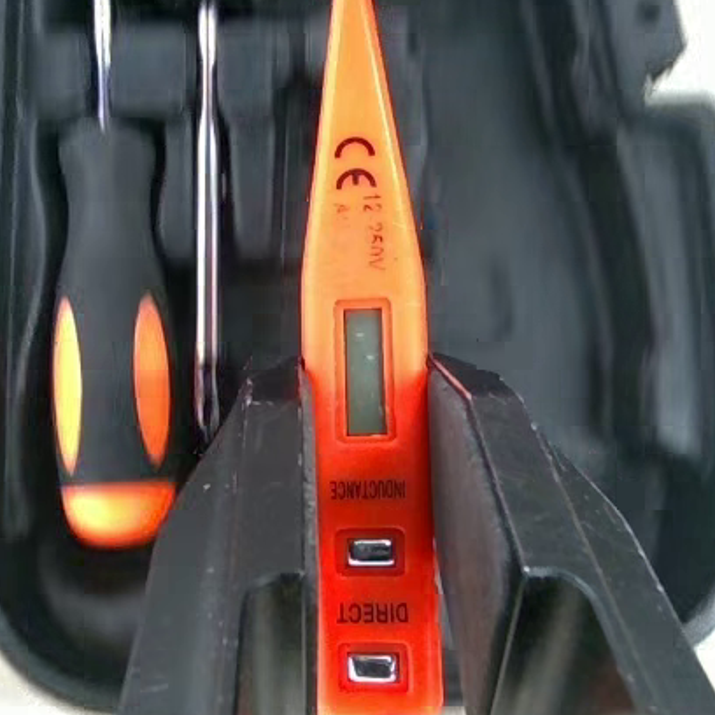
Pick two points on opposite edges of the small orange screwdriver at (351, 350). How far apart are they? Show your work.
True span ≈ 1.6 cm
Opposite edges: (302, 353), (427, 347)
Span in pixels = √((427 − 302)² + (353 − 347)²) = 125 px
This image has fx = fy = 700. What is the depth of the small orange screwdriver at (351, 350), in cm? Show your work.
Distance = focal length × true span ÷ span in pixels = 700 × 1.6 ÷ 125 = 9.0 cm
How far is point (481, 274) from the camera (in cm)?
14.5
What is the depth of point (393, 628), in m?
0.09
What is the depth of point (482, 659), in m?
0.07
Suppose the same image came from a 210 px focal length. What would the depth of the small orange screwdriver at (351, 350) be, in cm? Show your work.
Distance = focal length × true span ÷ span in pixels = 210 × 1.6 ÷ 125 = 2.7 cm
